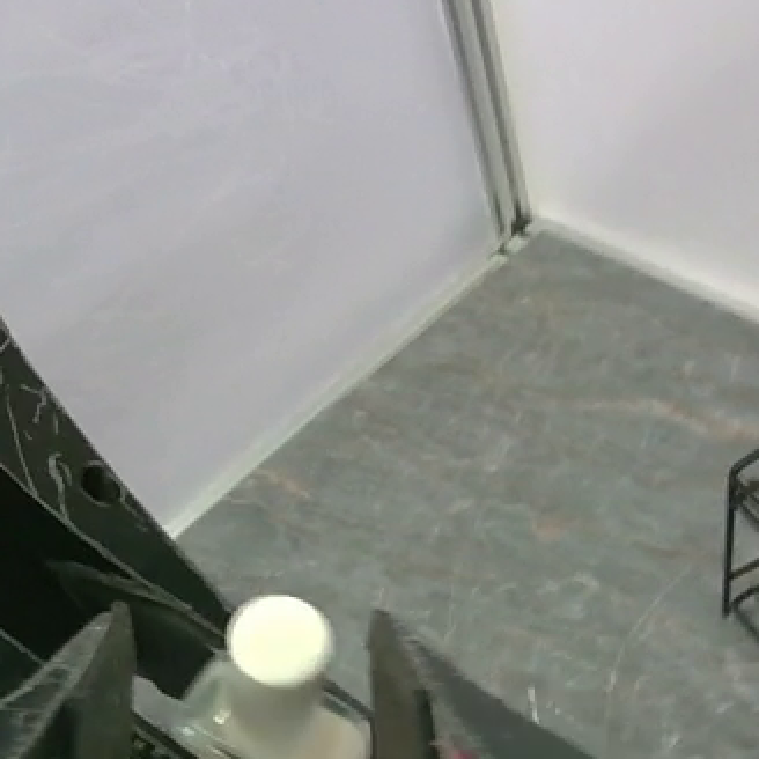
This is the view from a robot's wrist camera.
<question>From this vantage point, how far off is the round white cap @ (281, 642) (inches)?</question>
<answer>5.5</answer>
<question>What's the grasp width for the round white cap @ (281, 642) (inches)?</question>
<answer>0.6</answer>
